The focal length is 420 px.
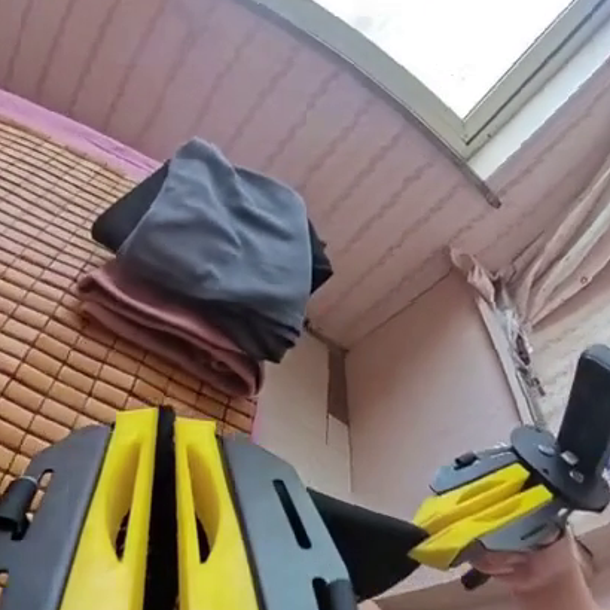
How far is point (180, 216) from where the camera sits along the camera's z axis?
0.540m

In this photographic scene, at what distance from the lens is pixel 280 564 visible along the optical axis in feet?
0.233

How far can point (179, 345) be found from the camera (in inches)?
20.66

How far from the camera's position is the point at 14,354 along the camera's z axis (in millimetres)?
379

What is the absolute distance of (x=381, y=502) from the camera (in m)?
1.372

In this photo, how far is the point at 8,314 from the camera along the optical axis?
0.406 m

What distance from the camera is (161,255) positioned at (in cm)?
49.7
